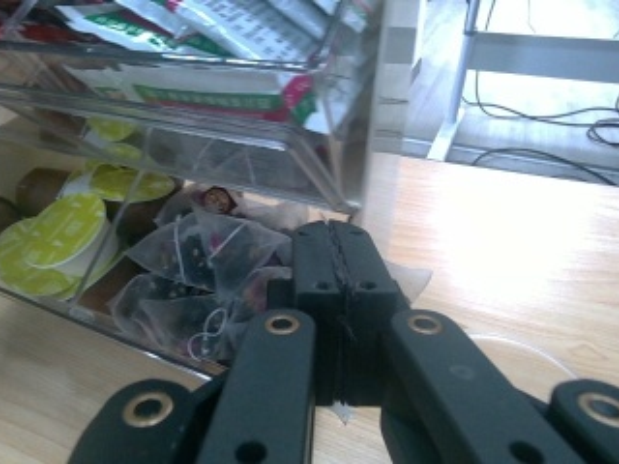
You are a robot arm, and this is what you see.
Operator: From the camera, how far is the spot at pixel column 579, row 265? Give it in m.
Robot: About 0.33 meters.
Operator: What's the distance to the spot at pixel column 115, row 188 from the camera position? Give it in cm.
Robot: About 26 centimeters.
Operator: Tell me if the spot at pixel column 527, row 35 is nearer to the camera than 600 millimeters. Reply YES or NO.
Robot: NO.
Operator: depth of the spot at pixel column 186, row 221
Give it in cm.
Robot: About 25 centimeters.
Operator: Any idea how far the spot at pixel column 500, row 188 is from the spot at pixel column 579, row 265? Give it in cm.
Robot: About 11 centimeters.
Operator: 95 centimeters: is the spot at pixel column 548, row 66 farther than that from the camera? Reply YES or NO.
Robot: YES.
